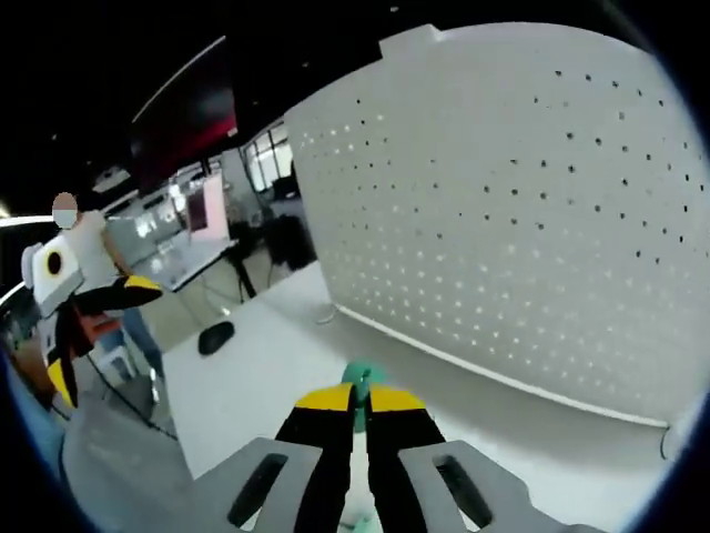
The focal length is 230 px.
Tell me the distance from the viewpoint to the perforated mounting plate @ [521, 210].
6.2in
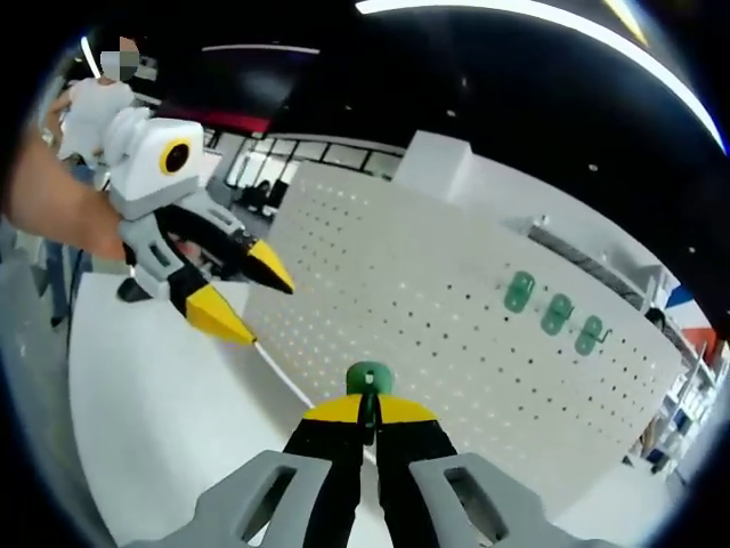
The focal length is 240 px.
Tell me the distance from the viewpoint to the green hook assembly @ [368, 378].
4.6in
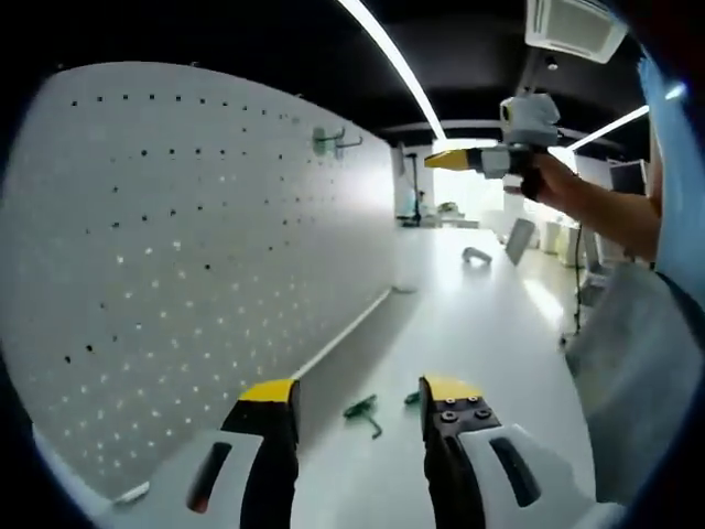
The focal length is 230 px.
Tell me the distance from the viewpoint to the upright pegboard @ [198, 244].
6.5in
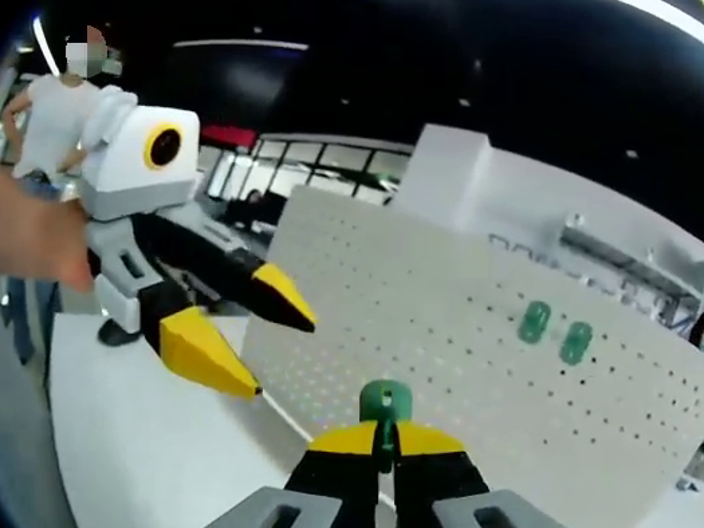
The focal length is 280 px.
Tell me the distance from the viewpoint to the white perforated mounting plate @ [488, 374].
10.1in
